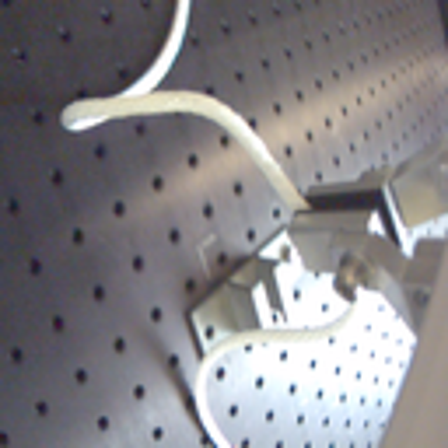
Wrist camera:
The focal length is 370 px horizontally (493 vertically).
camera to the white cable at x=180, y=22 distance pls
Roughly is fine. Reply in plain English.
About 19 centimeters.

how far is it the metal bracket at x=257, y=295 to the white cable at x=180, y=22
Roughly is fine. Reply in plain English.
About 12 centimeters, straight-line.

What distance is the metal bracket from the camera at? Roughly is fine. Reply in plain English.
20 centimeters from the camera.

